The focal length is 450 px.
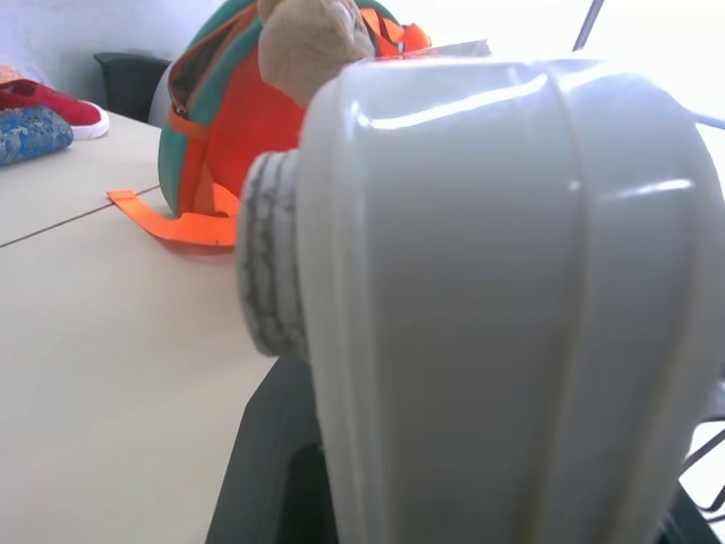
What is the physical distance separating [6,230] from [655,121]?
386 mm

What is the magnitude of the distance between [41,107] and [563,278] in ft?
1.813

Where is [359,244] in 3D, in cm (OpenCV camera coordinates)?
(0.0, -0.3, 4.7)

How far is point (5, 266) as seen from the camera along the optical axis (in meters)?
0.279

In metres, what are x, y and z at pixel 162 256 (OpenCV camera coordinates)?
(-0.150, -0.013, 0.335)

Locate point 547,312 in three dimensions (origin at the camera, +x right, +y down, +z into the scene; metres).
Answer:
(0.020, 0.004, 0.048)

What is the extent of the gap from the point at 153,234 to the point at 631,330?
36.5cm

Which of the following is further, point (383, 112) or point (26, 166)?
point (26, 166)

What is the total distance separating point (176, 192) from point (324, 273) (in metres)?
0.369

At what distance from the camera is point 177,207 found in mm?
382

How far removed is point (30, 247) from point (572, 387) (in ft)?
1.178

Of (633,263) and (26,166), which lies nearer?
(633,263)

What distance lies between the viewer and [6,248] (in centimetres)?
29.4

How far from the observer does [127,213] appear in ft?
1.216

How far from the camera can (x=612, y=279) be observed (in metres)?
0.047

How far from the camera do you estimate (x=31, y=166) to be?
15.87 inches

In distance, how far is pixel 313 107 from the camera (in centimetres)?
5.6

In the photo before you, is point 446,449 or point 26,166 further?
point 26,166

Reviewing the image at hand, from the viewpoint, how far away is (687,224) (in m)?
0.046

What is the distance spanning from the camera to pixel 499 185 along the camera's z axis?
0.047 metres
